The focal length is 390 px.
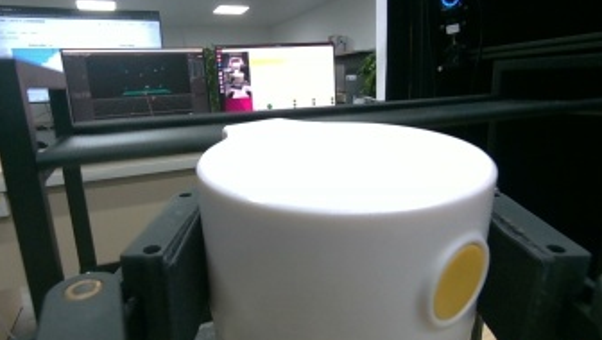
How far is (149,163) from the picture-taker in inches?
50.56

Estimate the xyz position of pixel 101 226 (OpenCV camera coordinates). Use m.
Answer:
(-0.653, 0.185, 1.259)

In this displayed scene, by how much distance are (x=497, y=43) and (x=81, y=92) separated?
5.539 feet

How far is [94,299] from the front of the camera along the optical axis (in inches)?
2.45

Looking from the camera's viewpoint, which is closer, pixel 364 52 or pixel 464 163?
pixel 464 163

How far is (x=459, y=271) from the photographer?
0.204 ft

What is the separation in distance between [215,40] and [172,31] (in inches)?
24.02

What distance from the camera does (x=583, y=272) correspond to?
68 millimetres

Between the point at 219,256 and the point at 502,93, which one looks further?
the point at 502,93

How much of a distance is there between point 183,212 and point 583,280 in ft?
0.257

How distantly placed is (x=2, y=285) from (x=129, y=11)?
336.0 centimetres

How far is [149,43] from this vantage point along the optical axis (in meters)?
4.030

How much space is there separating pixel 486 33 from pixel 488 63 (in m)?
0.098

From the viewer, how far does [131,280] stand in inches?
2.68

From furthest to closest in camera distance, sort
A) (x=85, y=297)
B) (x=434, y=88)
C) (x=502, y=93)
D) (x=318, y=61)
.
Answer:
(x=318, y=61)
(x=434, y=88)
(x=502, y=93)
(x=85, y=297)

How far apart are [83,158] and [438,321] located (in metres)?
0.151

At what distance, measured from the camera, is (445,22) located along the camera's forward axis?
1.290m

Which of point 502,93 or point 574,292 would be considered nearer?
point 574,292

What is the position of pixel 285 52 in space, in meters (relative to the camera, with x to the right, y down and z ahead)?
(-0.081, -0.616, 2.056)

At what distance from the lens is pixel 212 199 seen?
0.066m

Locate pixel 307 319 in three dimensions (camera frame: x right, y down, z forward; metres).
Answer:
(0.001, 0.023, 0.059)

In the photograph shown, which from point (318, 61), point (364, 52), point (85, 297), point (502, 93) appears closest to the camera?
point (85, 297)

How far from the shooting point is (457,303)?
6.4 centimetres
